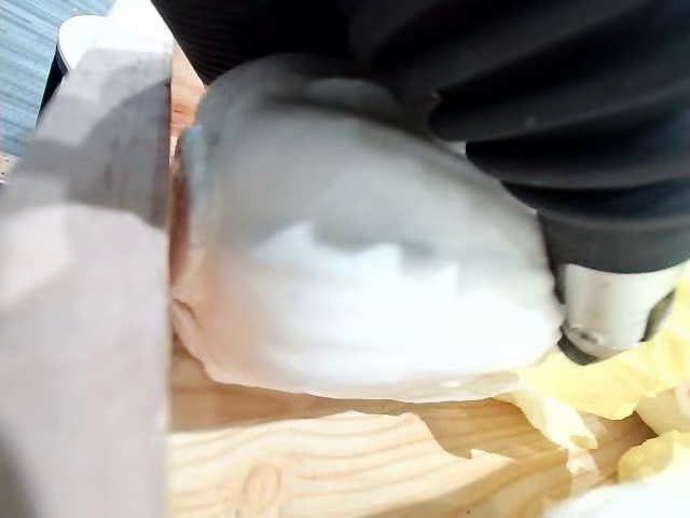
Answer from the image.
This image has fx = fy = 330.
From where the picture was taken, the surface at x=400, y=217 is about 8cm away.
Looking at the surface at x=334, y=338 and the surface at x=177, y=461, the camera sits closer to the surface at x=334, y=338.
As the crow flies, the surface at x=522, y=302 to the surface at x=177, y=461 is 13cm.
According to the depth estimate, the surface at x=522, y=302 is 10cm from the camera.
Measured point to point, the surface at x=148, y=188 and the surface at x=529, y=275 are 11cm apart.
